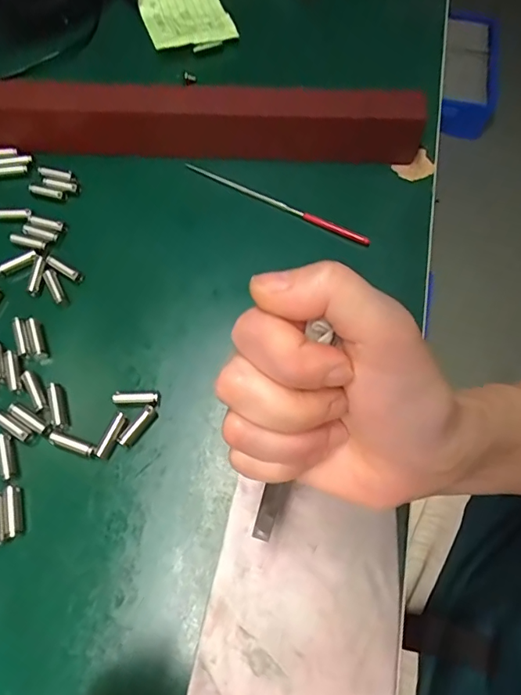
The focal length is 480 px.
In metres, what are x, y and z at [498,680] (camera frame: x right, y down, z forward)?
(0.138, 0.192, 0.275)

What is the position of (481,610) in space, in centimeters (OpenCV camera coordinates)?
(14.8, 17.5, 31.8)

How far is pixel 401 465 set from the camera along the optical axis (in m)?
0.17

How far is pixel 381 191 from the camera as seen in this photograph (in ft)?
1.05

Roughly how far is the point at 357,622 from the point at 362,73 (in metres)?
0.40

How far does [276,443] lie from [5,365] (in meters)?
0.18

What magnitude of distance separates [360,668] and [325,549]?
0.161ft

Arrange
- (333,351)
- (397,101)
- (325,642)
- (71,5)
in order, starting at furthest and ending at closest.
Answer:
(71,5), (397,101), (325,642), (333,351)

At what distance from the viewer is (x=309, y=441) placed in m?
0.17

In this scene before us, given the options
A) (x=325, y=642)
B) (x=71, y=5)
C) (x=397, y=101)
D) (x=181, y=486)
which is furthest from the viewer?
(x=71, y=5)

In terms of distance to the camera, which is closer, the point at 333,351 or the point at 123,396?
the point at 333,351

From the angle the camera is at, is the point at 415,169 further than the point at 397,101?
Yes

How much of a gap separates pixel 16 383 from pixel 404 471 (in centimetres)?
21.1

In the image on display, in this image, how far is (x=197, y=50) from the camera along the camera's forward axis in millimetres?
371

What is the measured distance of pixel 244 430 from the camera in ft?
0.54

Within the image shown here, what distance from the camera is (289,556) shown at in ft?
0.76

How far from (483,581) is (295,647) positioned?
0.18 m

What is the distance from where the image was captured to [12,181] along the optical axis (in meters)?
0.33

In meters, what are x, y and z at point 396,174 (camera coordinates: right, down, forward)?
(0.094, -0.120, 0.329)

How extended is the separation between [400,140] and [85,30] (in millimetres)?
274

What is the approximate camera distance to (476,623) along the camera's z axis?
31.5 cm

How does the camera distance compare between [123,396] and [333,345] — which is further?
[123,396]

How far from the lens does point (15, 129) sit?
32.9 cm
